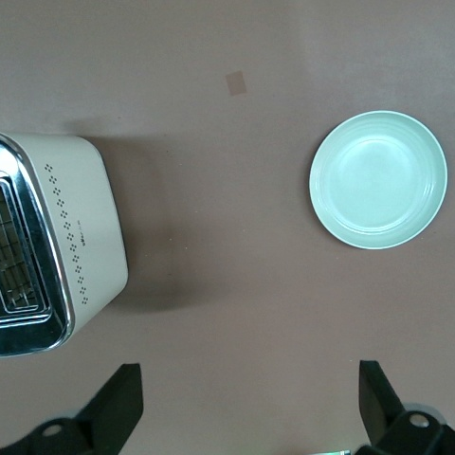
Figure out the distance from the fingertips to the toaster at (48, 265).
about 33.0 centimeters
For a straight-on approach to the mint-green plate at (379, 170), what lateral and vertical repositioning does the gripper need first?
16.2 centimeters to the right, then 11.9 centimeters up
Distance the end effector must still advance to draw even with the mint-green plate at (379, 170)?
about 38.9 centimeters
